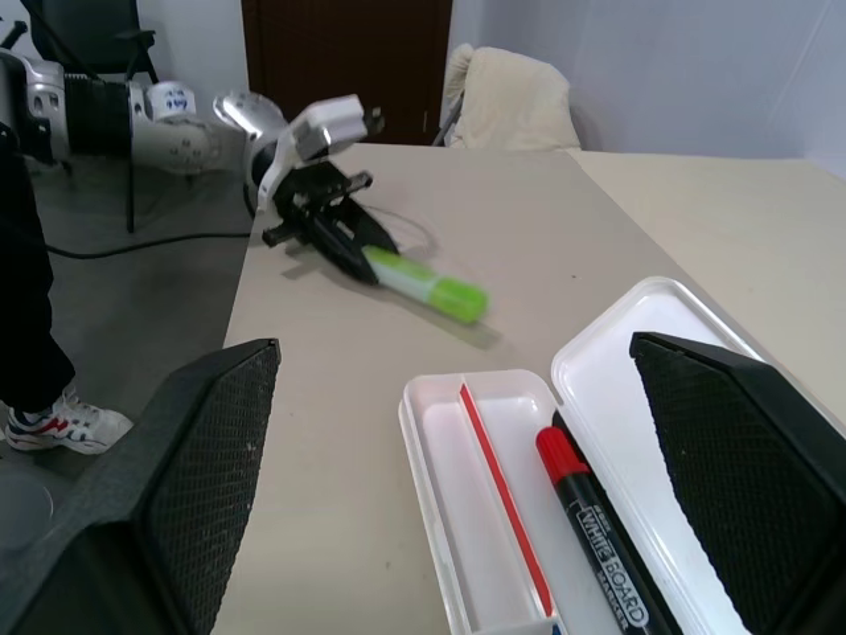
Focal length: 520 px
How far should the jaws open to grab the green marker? 2.5 cm
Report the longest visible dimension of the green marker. 9.8 cm
